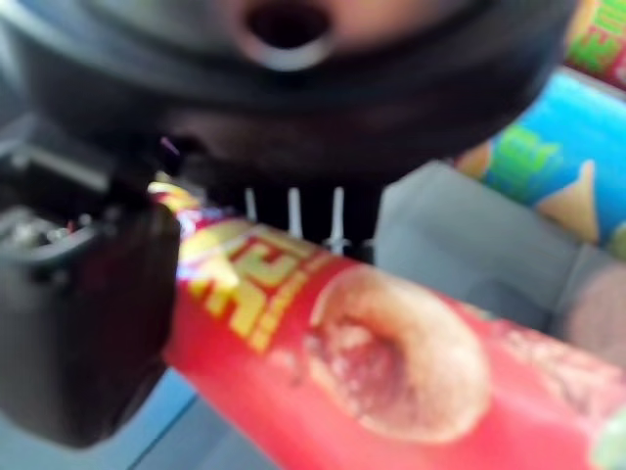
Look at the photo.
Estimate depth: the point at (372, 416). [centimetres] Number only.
6.2
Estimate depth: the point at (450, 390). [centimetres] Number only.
6.2
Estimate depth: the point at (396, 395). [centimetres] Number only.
6.3
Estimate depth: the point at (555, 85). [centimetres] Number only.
14.5
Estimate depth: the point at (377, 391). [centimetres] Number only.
6.4
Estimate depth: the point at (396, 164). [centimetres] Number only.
6.4
